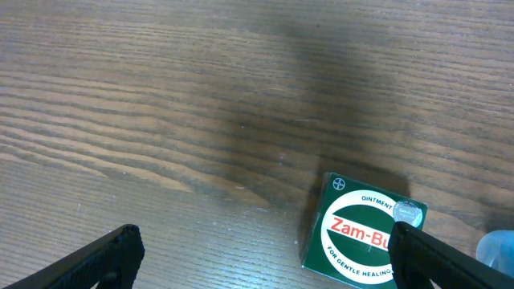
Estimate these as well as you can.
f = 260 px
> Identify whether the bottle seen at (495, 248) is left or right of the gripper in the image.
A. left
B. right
B. right
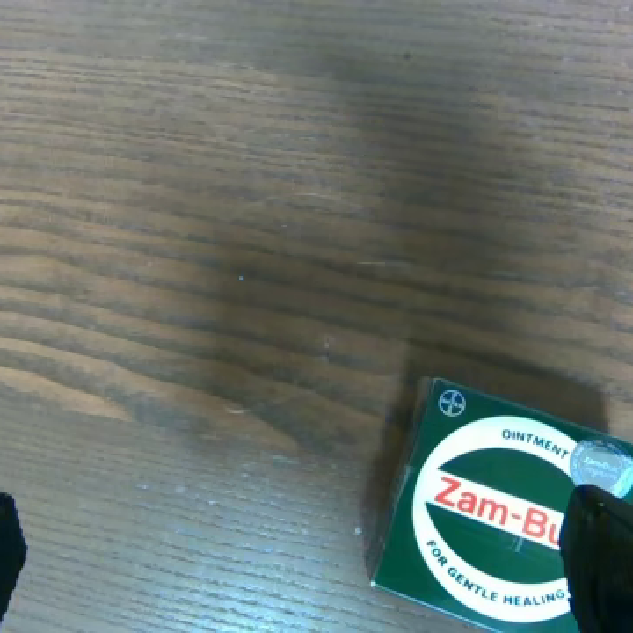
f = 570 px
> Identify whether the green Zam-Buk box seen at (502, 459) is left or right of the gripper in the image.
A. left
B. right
B. right
